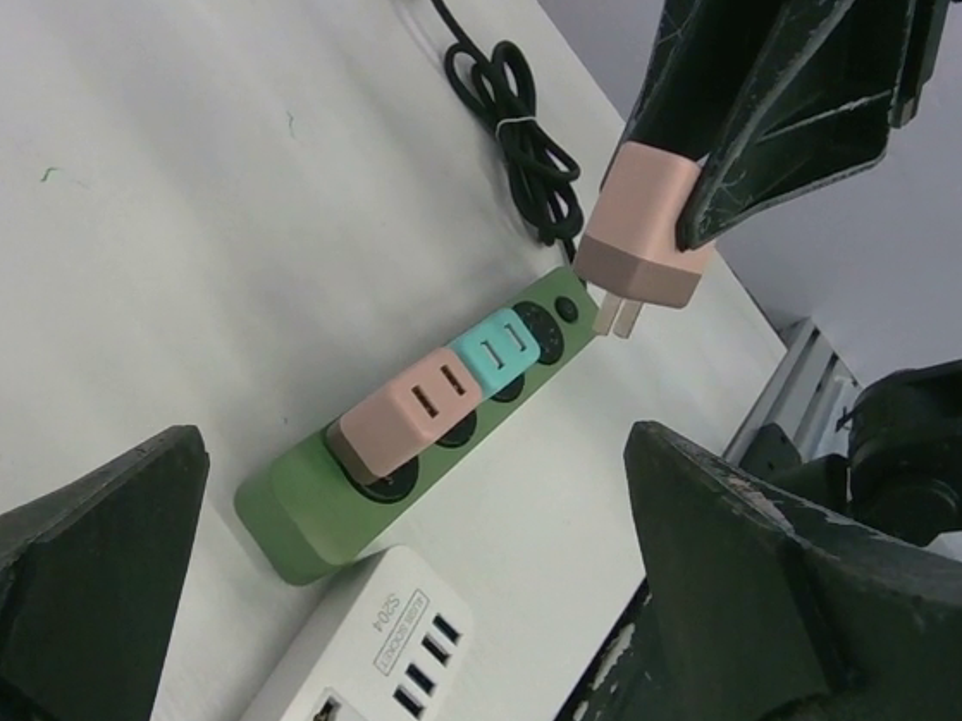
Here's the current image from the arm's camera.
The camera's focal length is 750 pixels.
- If pixel rows were numbered from the bottom of the photo upward, which of the teal plug located at (496, 348) or the socket located at (314, 517) would sit on a higher-numbered row?
= the teal plug
- From the camera's view, which side of the teal plug located at (496, 348) faces away from the socket located at (314, 517), left or right, so a sideways reach there won't hit the socket located at (314, 517)?
= right
- If a robot that mixes up left and right were told to grab the one on the left in this view, which of the socket located at (314, 517) or the teal plug located at (496, 348) would it grab?
= the teal plug
